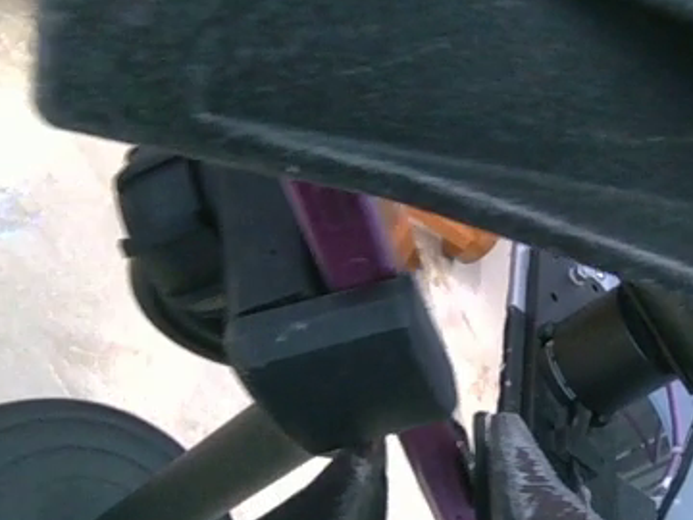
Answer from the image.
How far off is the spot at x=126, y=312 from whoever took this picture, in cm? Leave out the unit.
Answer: 32.5
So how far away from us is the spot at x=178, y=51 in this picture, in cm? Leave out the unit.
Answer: 6.6
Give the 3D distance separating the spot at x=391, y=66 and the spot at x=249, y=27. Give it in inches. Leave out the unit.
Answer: 0.4
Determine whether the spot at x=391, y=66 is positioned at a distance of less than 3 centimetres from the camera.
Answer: No
